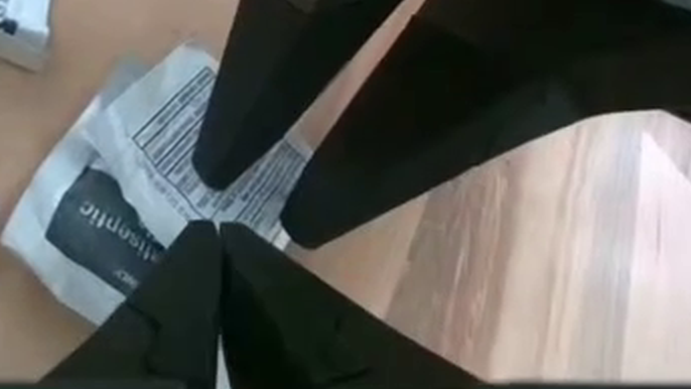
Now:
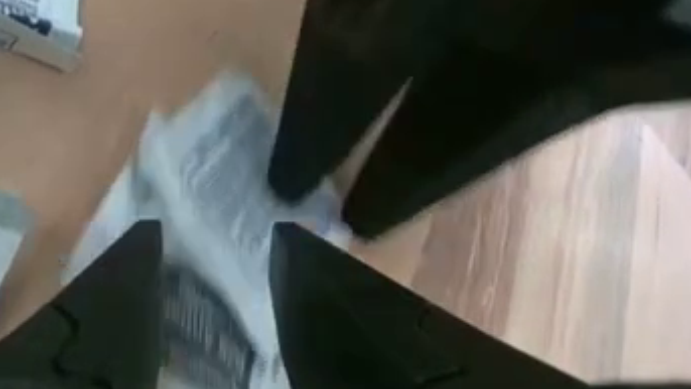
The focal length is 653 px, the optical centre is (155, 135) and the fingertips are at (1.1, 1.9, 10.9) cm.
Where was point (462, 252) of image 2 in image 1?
[450, 255]
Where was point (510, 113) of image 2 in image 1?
[481, 105]
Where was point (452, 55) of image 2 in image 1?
[426, 50]
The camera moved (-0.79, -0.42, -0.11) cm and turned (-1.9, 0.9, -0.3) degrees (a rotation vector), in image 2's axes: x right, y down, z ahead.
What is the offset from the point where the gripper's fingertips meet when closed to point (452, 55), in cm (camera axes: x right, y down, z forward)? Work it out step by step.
In image 1: (426, 50)
Lens distortion: small
Without the rotation = (426, 50) rotated by (1.9, -0.9, 0.3) degrees = (416, 30)
Shift in x = 416 - 452 = -36 px
Pixels from centre = 416 - 155 = 261 px
Depth = (focal length × move right - pixels from centre × move ahead) / shift = (653 × (-0.79) - 261 × (-0.11)) / (-36) = (-515.87 - (-28.71)) / (-36) = -487.16 / (-36) = 13.5 cm
Right of the camera = (x - centre x) × depth / focal length = (452 - 155) × 13.5 / 653 = 6.1 cm
Down from the camera = (y - centre y) × depth / focal length = (55 - 135) × 13.5 / 653 = -1.7 cm
Offset = (right, down, depth) - fingertips = (6.1, -1.7, 13.5) - (1.1, 1.9, 10.9) = (5.0, -3.6, 2.6) cm
Between the fingers? no
